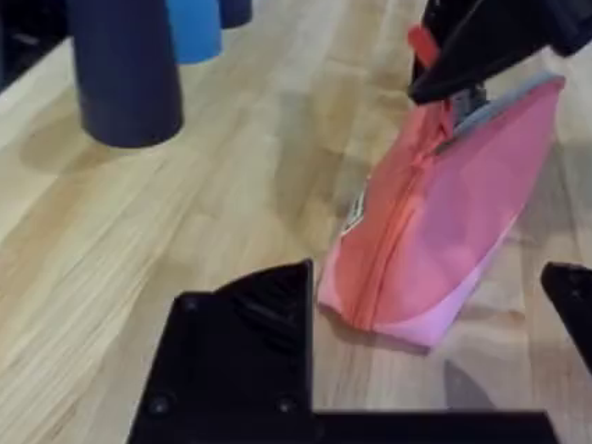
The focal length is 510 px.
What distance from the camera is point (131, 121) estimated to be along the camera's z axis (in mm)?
365

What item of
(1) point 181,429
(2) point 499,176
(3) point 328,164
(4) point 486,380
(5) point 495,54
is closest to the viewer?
(1) point 181,429

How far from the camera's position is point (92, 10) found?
1.037 ft

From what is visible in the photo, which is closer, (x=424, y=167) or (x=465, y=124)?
(x=424, y=167)

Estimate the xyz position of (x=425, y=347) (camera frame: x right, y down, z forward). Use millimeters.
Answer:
(75, 72, 288)

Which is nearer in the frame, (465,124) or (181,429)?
(181,429)

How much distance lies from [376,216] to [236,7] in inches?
13.15

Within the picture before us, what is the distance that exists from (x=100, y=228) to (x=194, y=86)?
0.173 metres

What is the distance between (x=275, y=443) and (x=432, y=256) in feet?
0.584

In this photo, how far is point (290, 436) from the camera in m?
0.107

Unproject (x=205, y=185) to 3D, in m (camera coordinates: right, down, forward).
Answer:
(-0.063, -0.025, 0.359)

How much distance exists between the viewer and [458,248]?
276 millimetres

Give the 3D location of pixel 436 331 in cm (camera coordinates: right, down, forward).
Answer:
(7.7, 6.0, 27.3)

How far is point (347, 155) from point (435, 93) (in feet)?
0.652

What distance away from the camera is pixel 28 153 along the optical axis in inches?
14.25

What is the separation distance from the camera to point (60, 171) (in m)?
0.354

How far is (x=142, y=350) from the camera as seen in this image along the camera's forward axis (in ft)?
0.885

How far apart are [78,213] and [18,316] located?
0.078 meters

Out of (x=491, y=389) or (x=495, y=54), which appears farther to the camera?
(x=491, y=389)

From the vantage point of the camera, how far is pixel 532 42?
0.169 m

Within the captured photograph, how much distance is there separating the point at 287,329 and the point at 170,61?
276mm

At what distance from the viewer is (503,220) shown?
12.18 inches

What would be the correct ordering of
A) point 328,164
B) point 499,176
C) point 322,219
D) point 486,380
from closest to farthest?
point 486,380 < point 499,176 < point 322,219 < point 328,164
